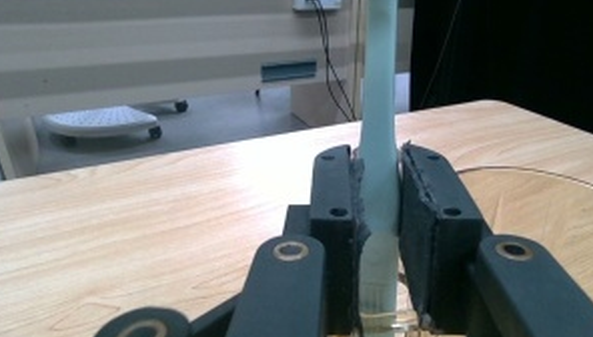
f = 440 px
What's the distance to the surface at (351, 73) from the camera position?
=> 5.5 feet
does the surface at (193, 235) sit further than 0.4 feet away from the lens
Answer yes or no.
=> yes
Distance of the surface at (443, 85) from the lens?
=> 4.7 feet
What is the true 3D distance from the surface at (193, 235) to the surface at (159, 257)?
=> 0.1 feet
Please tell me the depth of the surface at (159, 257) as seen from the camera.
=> 0.9 feet
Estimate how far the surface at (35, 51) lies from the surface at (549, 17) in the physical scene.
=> 4.9 feet
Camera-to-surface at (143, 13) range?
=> 4.3 feet
